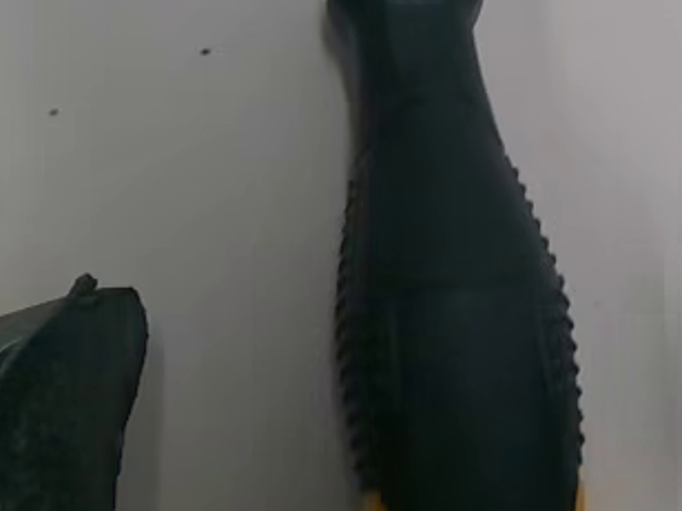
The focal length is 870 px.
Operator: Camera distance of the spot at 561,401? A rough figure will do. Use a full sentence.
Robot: Along the camera's viewing axis, the spot at 561,401 is 0.08 m out.
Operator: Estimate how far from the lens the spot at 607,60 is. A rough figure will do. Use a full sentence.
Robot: Seen from the camera, the spot at 607,60 lies at a depth of 0.11 m.
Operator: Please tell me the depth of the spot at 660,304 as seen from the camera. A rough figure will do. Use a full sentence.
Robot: The camera is separated from the spot at 660,304 by 0.10 m.
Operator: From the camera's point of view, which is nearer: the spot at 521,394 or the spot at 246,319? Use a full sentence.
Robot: Measured from the camera, the closer of the spot at 521,394 and the spot at 246,319 is the spot at 521,394.
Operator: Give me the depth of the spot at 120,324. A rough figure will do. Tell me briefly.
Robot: The spot at 120,324 is at a depth of 0.10 m.
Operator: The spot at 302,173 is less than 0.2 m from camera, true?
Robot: Yes
